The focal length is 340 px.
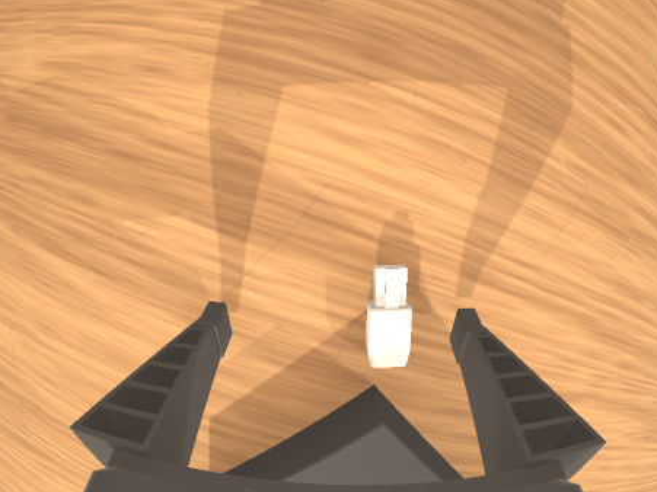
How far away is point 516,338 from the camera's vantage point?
14.0cm

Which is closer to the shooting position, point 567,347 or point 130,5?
point 130,5

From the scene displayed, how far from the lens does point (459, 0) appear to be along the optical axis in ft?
0.388

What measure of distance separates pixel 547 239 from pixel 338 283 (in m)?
0.096

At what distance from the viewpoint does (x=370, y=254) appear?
134 mm

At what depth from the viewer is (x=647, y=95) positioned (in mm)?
121

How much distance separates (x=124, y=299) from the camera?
13.7 cm

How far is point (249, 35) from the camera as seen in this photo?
0.121 metres

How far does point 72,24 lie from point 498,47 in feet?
0.687

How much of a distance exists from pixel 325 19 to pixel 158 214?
106mm

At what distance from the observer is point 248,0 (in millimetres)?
119

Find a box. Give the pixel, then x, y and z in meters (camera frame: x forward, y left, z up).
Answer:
[353,450], at (0.115, -0.009, -0.078)

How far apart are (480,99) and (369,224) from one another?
2.80 inches

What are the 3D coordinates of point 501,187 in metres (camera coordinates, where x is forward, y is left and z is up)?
(0.130, -0.072, 0.025)

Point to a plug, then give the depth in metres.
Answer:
(389, 318), 0.124 metres

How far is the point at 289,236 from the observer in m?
0.133

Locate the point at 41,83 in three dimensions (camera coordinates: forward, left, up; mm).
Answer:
(122, 150, 85)
